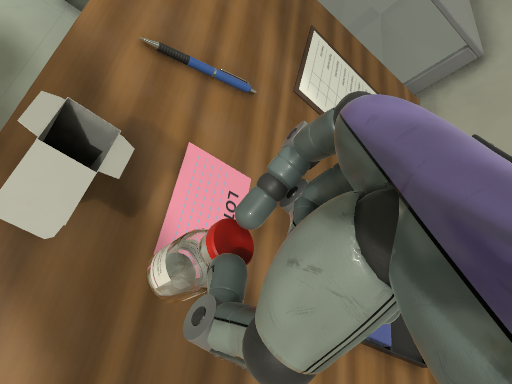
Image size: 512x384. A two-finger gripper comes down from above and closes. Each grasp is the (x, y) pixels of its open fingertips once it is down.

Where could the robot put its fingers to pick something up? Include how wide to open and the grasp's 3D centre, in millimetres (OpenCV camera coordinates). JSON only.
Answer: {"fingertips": [[202, 59], [202, 81]], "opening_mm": 31, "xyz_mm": [-57, -129, 416]}

